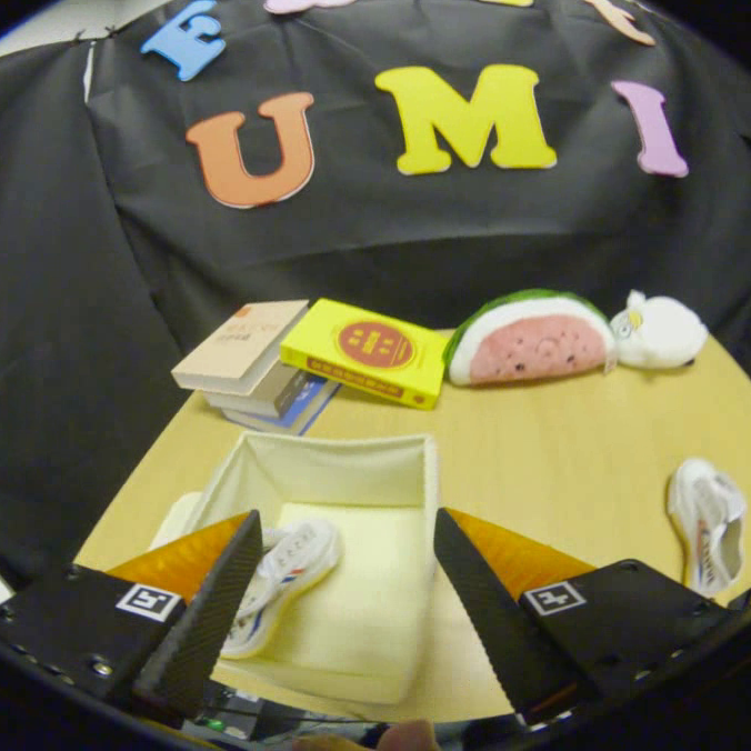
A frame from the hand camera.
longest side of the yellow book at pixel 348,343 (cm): 26.6
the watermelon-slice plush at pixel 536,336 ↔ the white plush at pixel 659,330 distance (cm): 25.6
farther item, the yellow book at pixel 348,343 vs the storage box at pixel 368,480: yellow book
